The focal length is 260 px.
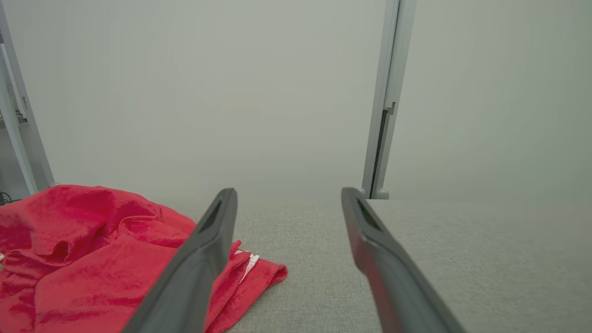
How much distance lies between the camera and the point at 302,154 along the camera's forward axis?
2.529 feet

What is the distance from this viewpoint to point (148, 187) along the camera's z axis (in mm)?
803

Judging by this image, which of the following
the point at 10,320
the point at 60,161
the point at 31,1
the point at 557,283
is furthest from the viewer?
the point at 60,161

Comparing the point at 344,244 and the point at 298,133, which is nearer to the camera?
the point at 344,244

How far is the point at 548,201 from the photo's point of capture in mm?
806

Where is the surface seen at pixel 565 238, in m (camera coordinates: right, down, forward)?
(0.389, 0.104, 0.358)

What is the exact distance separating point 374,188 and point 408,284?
0.785m

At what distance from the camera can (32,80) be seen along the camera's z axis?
2.242 feet

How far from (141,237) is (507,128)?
0.908 metres

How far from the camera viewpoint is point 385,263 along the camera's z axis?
0.226ft

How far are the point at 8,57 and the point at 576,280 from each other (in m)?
1.215

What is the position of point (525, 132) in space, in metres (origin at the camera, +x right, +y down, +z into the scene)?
(0.657, -0.099, 0.736)

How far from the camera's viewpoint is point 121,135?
74.4 cm

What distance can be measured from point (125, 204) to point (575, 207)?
2.431ft

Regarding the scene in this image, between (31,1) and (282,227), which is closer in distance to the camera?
(282,227)

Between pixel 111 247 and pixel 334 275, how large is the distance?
0.713ft

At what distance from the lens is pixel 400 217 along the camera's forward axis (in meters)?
0.411

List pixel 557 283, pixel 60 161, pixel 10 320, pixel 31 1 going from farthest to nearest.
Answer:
pixel 60 161 > pixel 31 1 > pixel 557 283 > pixel 10 320

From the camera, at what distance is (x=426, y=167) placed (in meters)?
0.780

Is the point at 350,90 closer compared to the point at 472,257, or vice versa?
the point at 472,257

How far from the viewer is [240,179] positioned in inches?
31.41

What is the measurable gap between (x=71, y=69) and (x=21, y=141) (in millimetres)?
453

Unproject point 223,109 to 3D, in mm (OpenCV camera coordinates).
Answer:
(-196, -156, 723)
